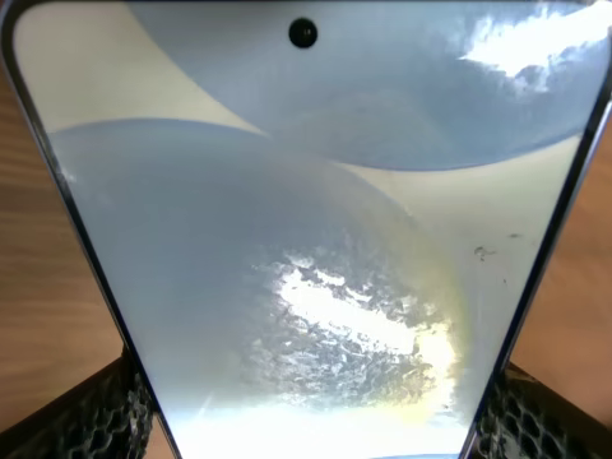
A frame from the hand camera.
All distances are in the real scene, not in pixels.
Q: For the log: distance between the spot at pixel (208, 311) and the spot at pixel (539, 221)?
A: About 61 mm apart.
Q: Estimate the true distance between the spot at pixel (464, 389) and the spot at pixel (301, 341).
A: My estimate is 36 mm.
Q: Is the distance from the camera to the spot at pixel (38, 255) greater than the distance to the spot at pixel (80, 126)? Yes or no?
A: Yes
